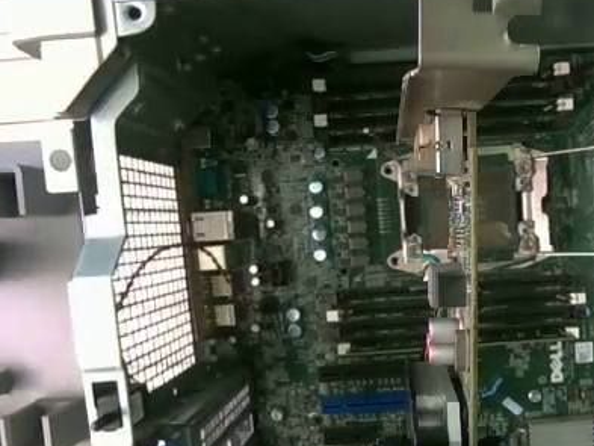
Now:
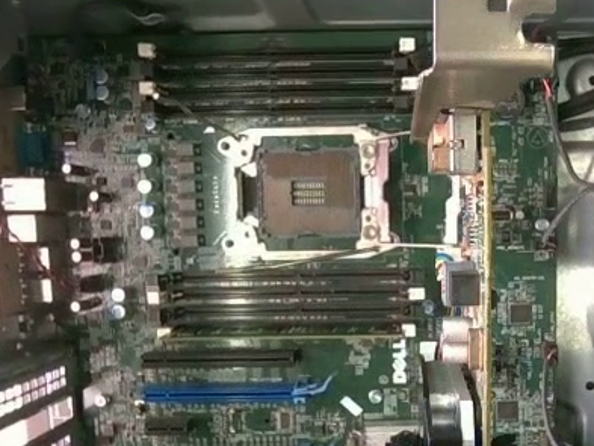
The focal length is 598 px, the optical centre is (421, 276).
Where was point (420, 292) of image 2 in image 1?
[582, 296]
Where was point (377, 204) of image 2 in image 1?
[534, 217]
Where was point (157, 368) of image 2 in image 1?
[330, 381]
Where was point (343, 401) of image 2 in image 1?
[505, 402]
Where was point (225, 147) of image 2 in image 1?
[388, 171]
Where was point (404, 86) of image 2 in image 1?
[560, 107]
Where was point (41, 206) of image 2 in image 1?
[227, 236]
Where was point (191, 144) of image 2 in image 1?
[358, 170]
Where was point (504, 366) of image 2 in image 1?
out of view
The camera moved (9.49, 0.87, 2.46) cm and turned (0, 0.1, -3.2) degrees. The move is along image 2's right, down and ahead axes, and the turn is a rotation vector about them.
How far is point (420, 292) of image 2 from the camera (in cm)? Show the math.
In image 1: (582, 296)
Lens distortion: small
With the camera's turn undone = (582, 296) rotated by (0, -0.1, 3.2) degrees = (580, 305)
Disparity in x = 580 − 420 = 160 px
Pixels from centre = 580 − 421 = 159 px
Depth = (focal length × move right − pixels from centre × move ahead) / disparity = (598 × 9.49 − 159 × 2.46) / 160 = (5675.02 − 391.14) / 160 = 5283.88 / 160 = 33.0 cm
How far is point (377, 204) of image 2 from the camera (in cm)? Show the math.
In image 1: (534, 217)
Lens distortion: small
With the camera's turn undone = (534, 217) rotated by (0, -0.1, 3.2) degrees = (536, 223)
Disparity in x = 536 − 377 = 159 px
Pixels from centre = 536 − 421 = 115 px
Depth = (focal length × move right − pixels from centre × move ahead) / disparity = (598 × 9.49 − 115 × 2.46) / 159 = (5675.02 − 282.9) / 159 = 5392.12 / 159 = 33.9 cm
